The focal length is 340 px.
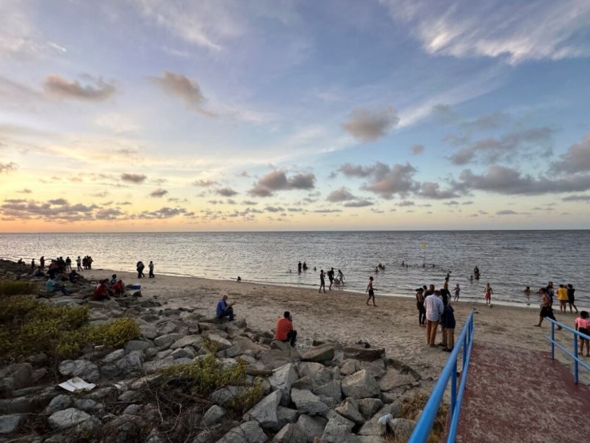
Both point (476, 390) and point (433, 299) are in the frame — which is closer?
point (476, 390)

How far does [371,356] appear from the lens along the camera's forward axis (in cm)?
945

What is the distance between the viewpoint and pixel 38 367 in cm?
730

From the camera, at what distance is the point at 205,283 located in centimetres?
3081

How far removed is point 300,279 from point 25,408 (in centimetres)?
3117

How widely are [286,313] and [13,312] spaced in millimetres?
7886

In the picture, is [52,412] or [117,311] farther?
[117,311]

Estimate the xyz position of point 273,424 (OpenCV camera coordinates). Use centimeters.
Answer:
(-33, 321, 527)

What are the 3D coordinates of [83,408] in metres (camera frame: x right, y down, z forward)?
(-3.45, 3.09, 5.66)

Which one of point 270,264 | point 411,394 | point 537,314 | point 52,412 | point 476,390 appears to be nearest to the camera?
point 476,390

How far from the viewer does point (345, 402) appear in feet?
19.6

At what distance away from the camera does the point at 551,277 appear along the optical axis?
3516 centimetres

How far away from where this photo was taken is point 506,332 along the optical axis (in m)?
14.4

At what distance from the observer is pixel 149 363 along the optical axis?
7776 millimetres

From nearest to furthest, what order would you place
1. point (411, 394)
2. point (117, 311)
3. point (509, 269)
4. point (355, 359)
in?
point (411, 394), point (355, 359), point (117, 311), point (509, 269)

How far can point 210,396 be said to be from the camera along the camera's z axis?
19.6 ft

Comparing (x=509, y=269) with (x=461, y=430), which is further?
(x=509, y=269)

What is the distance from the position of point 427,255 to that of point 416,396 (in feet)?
214

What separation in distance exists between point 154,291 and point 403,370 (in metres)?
19.6

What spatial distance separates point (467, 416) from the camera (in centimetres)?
401

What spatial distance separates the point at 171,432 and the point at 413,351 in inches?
348

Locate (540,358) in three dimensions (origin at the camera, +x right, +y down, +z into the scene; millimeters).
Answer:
(4635, 2598, 6083)

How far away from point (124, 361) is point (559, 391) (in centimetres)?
814
